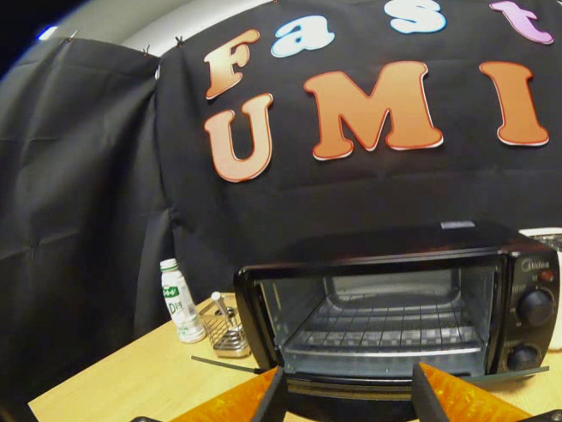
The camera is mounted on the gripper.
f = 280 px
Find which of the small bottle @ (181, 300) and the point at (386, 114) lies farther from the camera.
the point at (386, 114)

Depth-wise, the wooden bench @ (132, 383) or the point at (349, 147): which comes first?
the wooden bench @ (132, 383)

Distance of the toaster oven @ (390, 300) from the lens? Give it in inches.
16.0 inches

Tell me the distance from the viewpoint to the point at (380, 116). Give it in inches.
25.6 inches

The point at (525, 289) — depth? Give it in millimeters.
152 millimeters

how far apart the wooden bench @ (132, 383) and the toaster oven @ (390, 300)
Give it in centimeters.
48.9 centimeters

